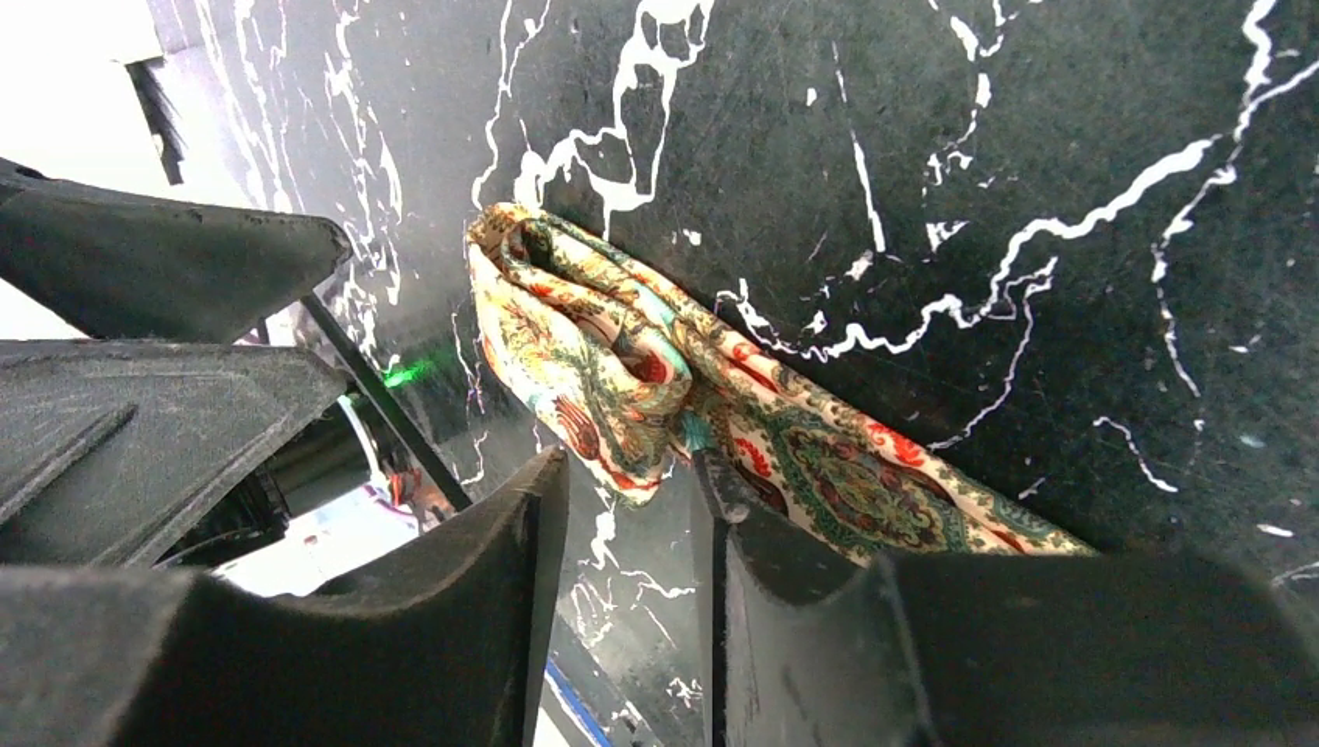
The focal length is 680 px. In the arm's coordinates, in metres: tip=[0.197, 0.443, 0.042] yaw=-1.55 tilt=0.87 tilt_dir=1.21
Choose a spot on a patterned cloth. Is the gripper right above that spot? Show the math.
Patterned cloth: at (643, 380)
Going straight down, the gripper lands at: (625, 460)
Offset right in the picture: about 0.002 m
Offset up in the picture: about 0.021 m
Picture right, in the arm's axes = (cos(yaw), sin(yaw)) = (cos(-1.55), sin(-1.55)) = (0.021, -1.000)
Picture up, in the arm's axes = (-sin(yaw), cos(yaw)) = (1.000, 0.021)
Move = offset right * picture right + offset up * picture up = 0.002 * (0.021, -1.000) + 0.021 * (1.000, 0.021) = (0.021, -0.002) m
Goal = tip + move = (0.197, 0.443) + (0.021, -0.002) = (0.218, 0.441) m
Length of the move = sqrt(0.021^2 + (-0.002)^2) = 0.021 m
Lined up (within 0.02 m)? 0.021 >= 0.02, so no
